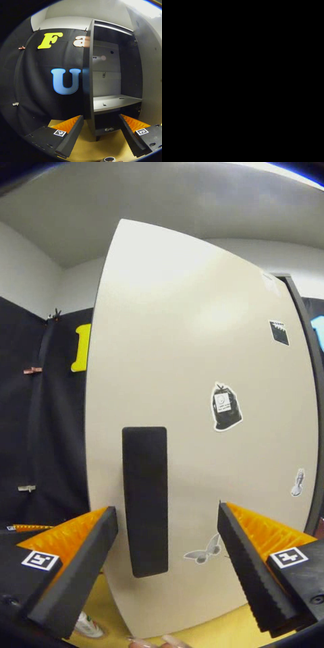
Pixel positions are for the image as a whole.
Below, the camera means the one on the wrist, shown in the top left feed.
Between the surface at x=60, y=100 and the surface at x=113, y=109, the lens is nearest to the surface at x=113, y=109.
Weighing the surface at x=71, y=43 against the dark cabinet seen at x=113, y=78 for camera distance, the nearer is the dark cabinet seen at x=113, y=78.
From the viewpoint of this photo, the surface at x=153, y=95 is 25.6 centimeters away.
